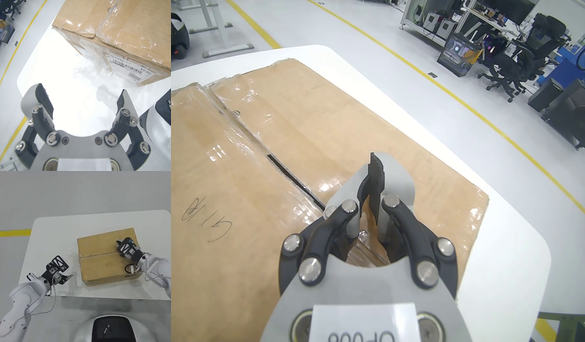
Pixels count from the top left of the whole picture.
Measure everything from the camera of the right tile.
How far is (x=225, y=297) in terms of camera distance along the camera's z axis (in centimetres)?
8.2

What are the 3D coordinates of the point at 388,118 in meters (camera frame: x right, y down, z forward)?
(0.051, -0.141, 0.446)

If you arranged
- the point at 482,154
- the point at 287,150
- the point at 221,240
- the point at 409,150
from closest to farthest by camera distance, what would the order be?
1. the point at 221,240
2. the point at 287,150
3. the point at 409,150
4. the point at 482,154

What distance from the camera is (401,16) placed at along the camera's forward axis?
11.209 ft

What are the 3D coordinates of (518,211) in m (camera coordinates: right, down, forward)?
(1.252, 0.369, 1.204)

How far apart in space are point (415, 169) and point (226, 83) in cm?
22.4

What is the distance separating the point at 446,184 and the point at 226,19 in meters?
3.141

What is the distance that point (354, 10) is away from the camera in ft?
9.642

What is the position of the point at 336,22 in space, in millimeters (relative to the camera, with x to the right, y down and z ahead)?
(-535, -2329, 2354)

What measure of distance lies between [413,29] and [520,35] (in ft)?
6.383

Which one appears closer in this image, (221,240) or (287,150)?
(221,240)

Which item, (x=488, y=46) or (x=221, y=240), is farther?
(x=488, y=46)

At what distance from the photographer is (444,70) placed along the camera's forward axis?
2.297 meters

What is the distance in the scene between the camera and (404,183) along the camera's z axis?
0.095 m

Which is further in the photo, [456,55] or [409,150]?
[456,55]

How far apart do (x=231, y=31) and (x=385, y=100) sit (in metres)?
2.404

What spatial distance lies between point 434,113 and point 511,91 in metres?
1.914

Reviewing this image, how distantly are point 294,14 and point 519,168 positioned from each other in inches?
144.22

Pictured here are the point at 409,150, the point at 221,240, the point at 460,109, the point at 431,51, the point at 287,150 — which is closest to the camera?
the point at 221,240

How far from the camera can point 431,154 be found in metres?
0.174

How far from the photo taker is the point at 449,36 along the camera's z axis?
2197mm

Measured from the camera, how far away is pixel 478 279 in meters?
0.267

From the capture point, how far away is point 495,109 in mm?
2014
